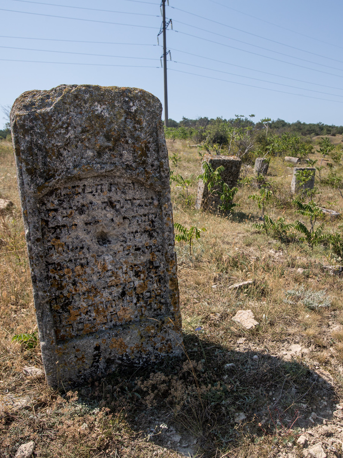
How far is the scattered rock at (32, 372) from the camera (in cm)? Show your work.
Edges: (22, 372), (44, 372)
True size ≈ 16.4 cm
Apparent size = 44 − 22 = 22 px
Focal length ≈ 320 px
Depth = focal length × true size ÷ apparent size = 320 × 16.4 ÷ 22 = 238.5 cm
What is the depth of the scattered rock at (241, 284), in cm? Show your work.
Edges: (228, 287), (254, 281)
True size ≈ 31.9 cm
Apparent size = √((254 − 228)² + (287 − 281)²) = 27 px
Depth = focal length × true size ÷ apparent size = 320 × 31.9 ÷ 27 = 378.1 cm
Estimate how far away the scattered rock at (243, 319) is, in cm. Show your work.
Edges: (237, 311), (257, 324)
True size ≈ 24.7 cm
Apparent size = √((257 − 237)² + (324 − 311)²) = 24 px
Depth = focal length × true size ÷ apparent size = 320 × 24.7 ÷ 24 = 329.3 cm
